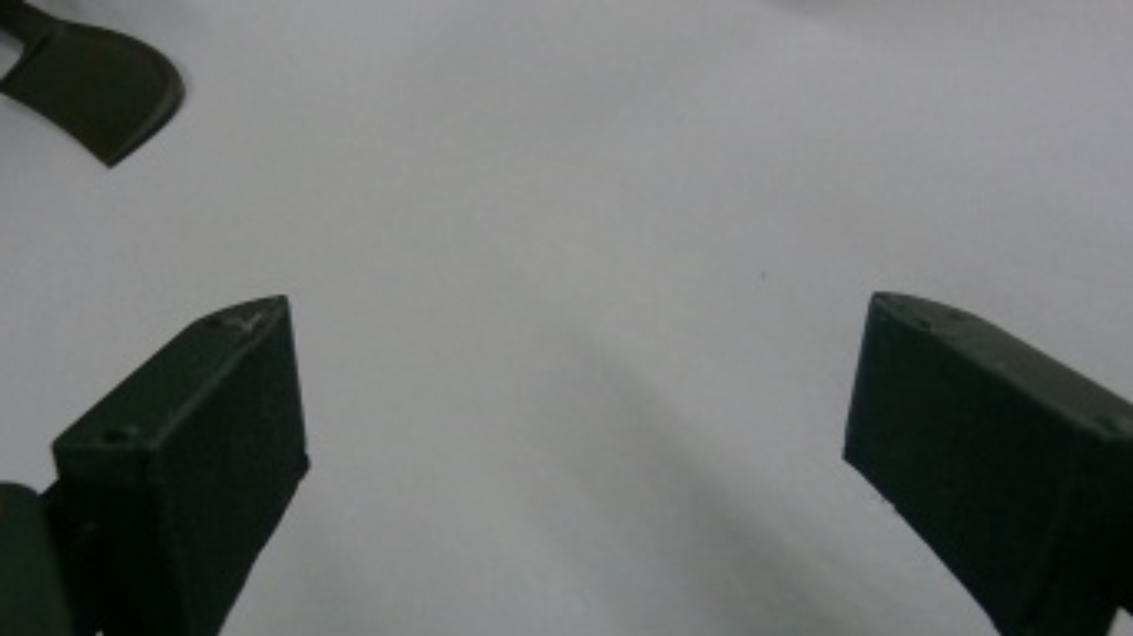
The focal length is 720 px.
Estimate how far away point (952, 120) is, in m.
0.183
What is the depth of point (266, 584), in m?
0.161
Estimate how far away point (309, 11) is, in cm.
30.2
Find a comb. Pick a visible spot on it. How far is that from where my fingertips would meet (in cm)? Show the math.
Where the fingertips would meet: at (582, 406), depth: about 11.2 cm
Comb: at (87, 81), depth: about 30.9 cm
Forward = object depth - fingertip depth = 30.9 - 11.2 = 19.7 cm
Right of the fingertips: about -19.8 cm
Down from the fingertips: about -12.6 cm
Distance = sqrt(forward^2 + right^2 + down^2) = sqrt(19.7^2 + (-19.8)^2 + (-12.6)^2) = 30.6 cm
